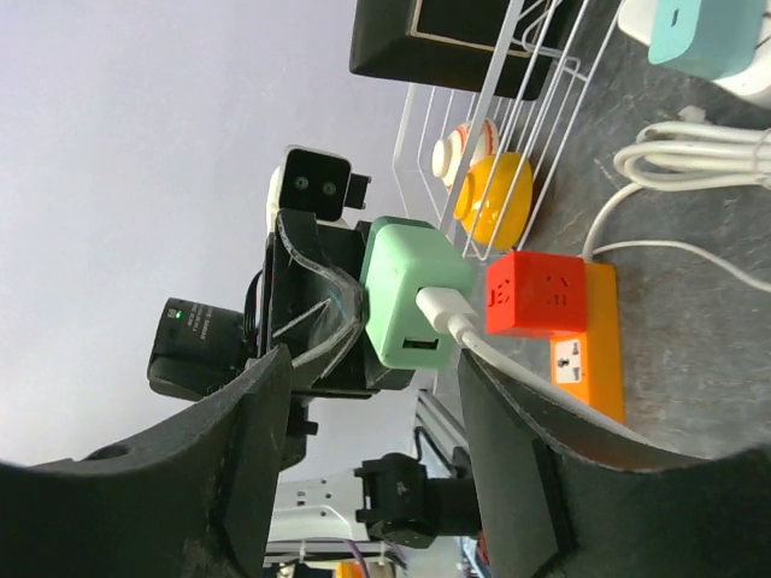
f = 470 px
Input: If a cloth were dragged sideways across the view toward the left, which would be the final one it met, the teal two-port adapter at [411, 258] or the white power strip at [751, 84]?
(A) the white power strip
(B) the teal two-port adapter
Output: (B) the teal two-port adapter
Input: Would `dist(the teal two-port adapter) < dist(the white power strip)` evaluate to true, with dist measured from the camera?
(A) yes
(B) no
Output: (A) yes
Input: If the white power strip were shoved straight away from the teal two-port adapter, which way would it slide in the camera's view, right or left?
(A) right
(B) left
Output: (A) right
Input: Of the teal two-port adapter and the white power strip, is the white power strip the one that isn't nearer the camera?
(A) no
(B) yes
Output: (B) yes
